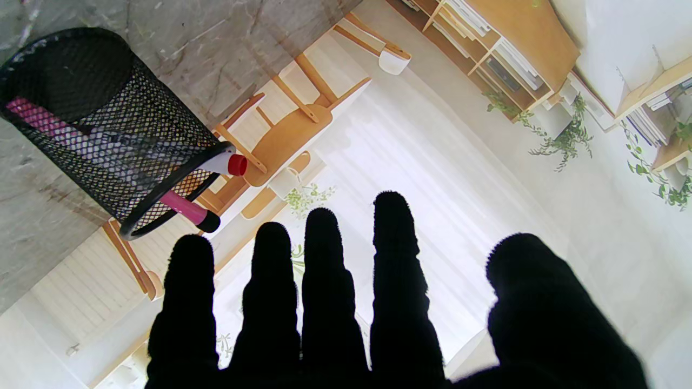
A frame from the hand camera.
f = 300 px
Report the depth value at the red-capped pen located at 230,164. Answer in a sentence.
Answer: As far as I can tell, the red-capped pen located at 230,164 is 0.184 m from the camera.
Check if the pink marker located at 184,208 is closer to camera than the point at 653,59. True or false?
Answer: true
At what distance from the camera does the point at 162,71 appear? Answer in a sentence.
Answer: Seen from the camera, the point at 162,71 lies at a depth of 0.246 m.
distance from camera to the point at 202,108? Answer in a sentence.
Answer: The estimated depth of the point at 202,108 from the camera is 0.375 m.
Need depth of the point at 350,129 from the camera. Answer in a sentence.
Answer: The range from the camera to the point at 350,129 is 0.485 m.
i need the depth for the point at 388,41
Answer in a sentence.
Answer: The point at 388,41 appears at a camera distance of 0.513 m.
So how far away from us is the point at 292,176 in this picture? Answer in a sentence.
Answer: The z-distance from the camera to the point at 292,176 is 0.472 m.
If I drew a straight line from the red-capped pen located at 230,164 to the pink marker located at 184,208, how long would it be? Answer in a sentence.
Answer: A string stretched from the red-capped pen located at 230,164 to the pink marker located at 184,208 would measure 0.066 m.
